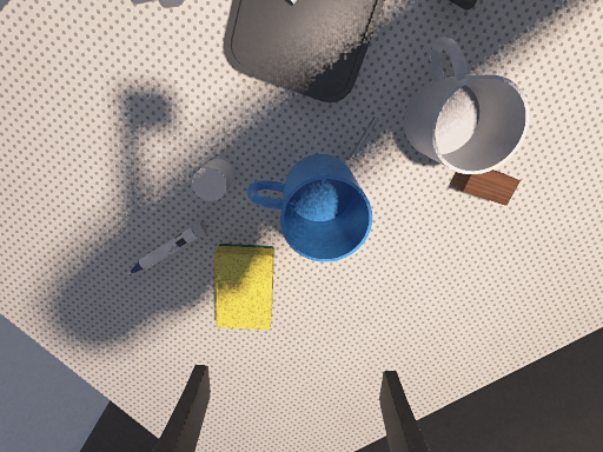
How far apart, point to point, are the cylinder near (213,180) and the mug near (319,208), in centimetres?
12.7 centimetres.
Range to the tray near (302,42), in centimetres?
35.3 centimetres.
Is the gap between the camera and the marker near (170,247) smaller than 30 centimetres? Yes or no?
No.
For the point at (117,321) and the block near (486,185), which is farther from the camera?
The point at (117,321).
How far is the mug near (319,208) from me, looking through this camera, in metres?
0.416 metres.
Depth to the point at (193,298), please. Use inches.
18.3 inches.
